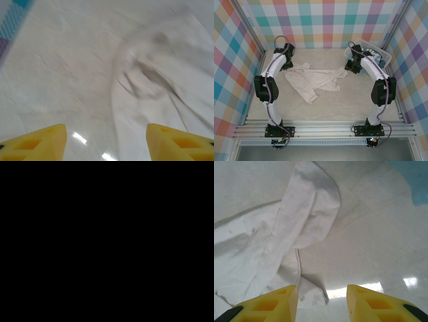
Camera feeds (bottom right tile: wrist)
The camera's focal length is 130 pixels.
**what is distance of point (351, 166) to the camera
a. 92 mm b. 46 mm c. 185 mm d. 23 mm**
c.

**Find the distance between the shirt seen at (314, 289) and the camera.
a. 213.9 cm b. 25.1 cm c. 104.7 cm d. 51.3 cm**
b.

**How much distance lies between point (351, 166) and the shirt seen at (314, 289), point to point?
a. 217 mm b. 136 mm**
a.

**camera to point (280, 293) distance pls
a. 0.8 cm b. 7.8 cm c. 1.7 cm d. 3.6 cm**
b.

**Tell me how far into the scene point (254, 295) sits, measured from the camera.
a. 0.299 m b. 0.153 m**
a.

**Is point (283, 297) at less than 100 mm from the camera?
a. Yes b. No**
a.

